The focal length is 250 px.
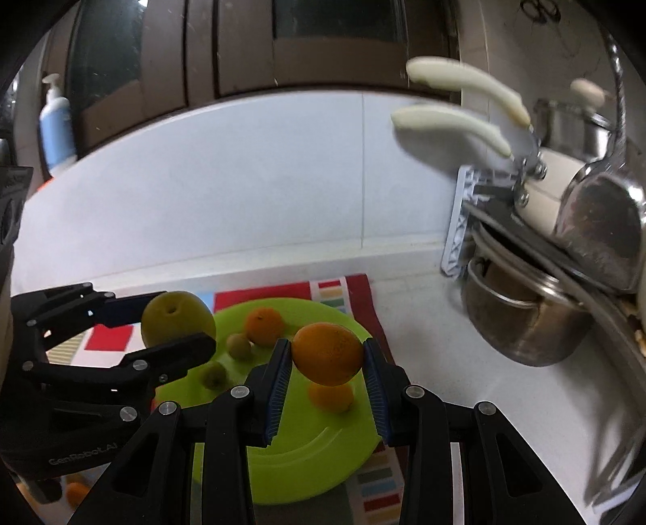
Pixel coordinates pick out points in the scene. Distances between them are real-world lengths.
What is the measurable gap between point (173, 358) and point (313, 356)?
0.068 meters

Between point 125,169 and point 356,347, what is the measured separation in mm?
324

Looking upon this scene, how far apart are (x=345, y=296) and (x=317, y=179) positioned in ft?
0.459

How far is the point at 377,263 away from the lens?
12.92 inches

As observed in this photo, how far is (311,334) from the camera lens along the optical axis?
0.113 m

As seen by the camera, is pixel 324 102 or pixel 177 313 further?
pixel 324 102

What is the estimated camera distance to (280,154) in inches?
9.66

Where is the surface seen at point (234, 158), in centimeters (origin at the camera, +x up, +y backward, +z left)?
(13.1, -23.8, 10.2)

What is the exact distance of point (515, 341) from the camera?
0.201 m

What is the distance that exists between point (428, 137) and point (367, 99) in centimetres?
8.9

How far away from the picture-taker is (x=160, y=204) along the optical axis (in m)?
0.248

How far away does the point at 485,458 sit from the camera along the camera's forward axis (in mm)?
42

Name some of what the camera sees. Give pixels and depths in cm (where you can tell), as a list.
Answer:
- small orange [77,493]
- green plate [306,464]: 14.5 cm

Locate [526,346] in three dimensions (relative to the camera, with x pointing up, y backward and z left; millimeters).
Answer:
(-73, -192, -210)

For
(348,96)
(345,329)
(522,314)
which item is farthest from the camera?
(348,96)

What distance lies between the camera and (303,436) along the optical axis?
170mm

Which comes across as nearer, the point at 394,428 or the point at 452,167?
the point at 394,428

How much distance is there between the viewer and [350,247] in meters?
0.324
